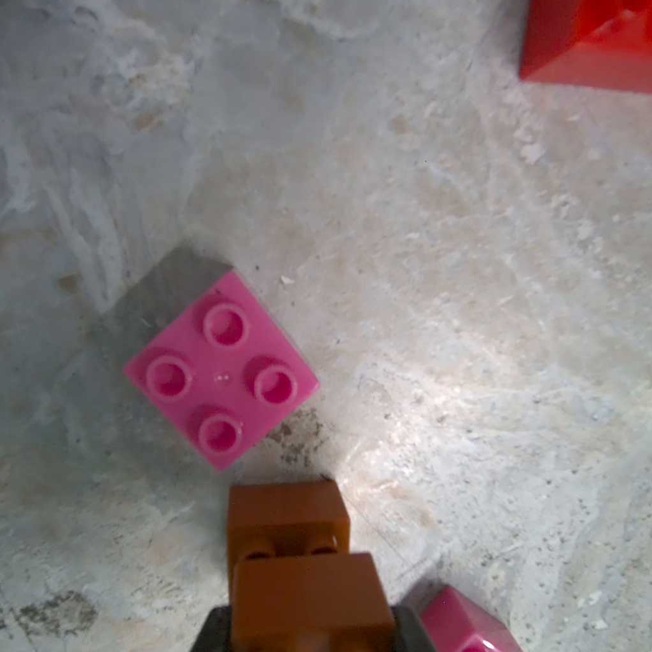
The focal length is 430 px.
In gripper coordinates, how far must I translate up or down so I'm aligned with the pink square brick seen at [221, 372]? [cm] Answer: 4.7 cm up
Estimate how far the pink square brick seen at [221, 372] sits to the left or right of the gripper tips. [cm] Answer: 2.0 cm to the left
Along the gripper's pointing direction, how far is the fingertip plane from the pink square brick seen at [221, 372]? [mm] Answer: 24 mm
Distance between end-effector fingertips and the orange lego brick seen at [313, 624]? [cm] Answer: 1.9 cm
